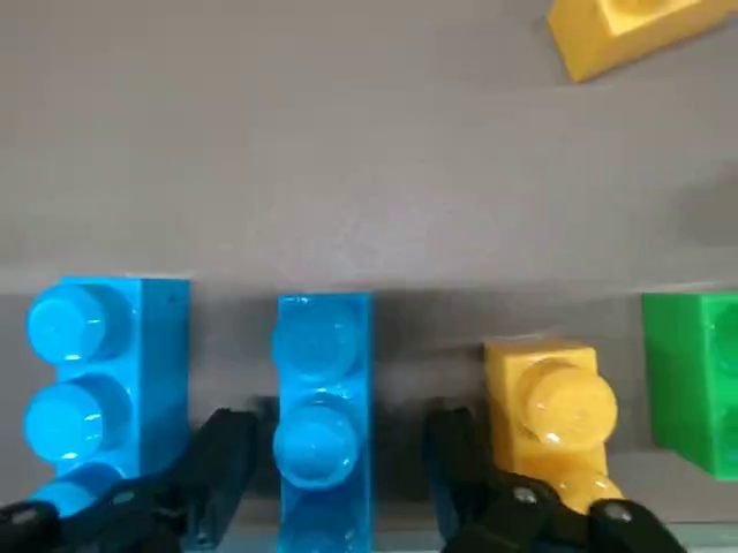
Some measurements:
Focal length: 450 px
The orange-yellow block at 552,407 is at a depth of 13 cm.
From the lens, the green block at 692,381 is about 16 cm away.
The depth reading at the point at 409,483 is 19 cm.
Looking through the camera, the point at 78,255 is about 20 cm away.
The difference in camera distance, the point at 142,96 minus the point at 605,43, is 4 cm.
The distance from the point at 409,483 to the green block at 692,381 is 11 cm.
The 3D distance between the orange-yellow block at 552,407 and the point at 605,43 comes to 13 cm.
